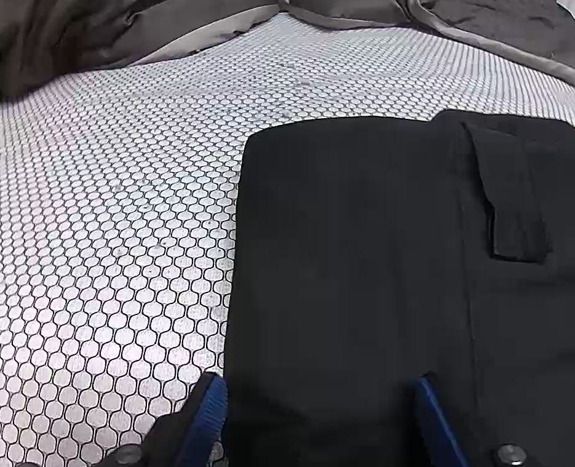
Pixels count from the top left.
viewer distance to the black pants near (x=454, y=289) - 6 inches
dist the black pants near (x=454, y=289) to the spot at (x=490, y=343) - 1 inch
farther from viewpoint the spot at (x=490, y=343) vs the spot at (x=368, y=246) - The spot at (x=368, y=246)
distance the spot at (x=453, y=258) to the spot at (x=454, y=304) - 1 inch
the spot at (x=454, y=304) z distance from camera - 6 inches
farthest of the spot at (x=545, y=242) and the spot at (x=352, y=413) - The spot at (x=545, y=242)
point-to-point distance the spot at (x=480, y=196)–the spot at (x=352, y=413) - 5 inches
